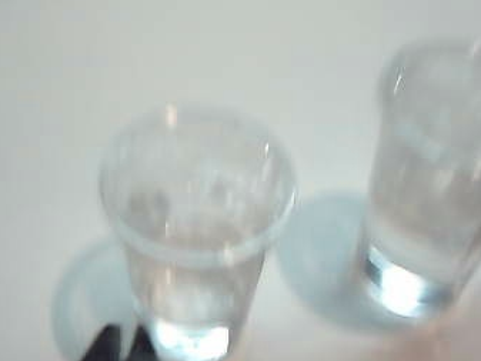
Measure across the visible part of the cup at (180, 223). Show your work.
Actual span ≈ 12.1 cm
Opposite edges: (142, 318), (226, 112)
Span in the image = sqrt((226 - 142)^2 + (318 - 112)^2) = 222 px
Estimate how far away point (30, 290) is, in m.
0.41
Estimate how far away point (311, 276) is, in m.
0.42
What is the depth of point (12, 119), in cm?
51.5
